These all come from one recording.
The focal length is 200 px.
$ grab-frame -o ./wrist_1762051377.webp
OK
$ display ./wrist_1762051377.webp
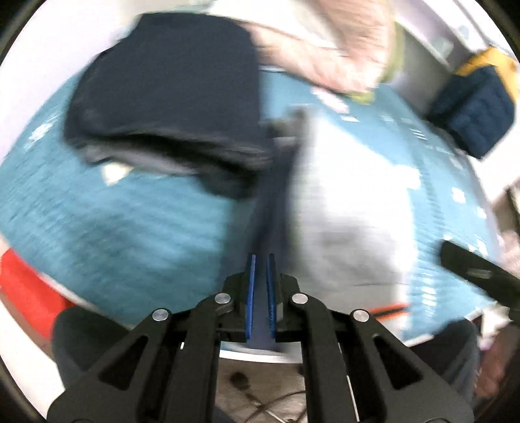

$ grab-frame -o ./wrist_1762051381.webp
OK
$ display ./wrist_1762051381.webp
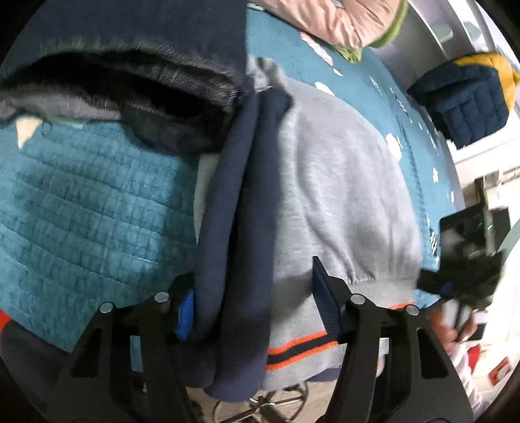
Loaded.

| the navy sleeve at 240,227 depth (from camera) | 10.6 cm. |
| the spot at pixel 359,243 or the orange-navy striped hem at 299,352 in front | The orange-navy striped hem at 299,352. |
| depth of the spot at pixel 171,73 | 7.3 cm. |
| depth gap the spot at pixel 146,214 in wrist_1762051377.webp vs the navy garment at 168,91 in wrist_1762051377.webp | 2.9 cm. |
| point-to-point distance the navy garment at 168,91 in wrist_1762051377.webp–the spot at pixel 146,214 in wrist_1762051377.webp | 13.2 cm. |
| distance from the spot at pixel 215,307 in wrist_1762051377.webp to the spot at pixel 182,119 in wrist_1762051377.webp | 16.0 cm. |
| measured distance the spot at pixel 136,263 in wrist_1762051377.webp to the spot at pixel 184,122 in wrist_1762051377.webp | 14.3 cm. |
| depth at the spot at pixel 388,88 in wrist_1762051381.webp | 53.2 cm. |
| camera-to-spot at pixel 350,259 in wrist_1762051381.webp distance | 15.0 cm. |
